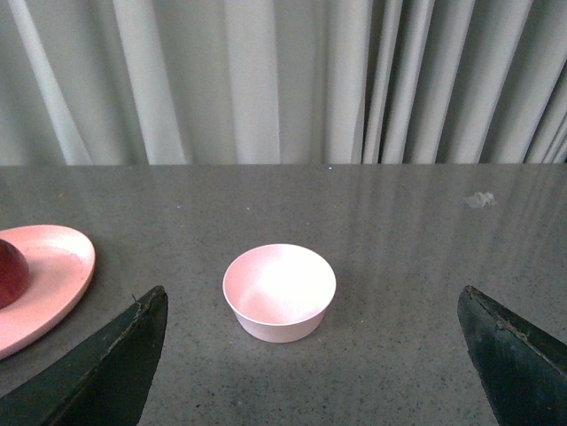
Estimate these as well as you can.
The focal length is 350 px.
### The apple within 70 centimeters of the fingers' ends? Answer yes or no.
Yes

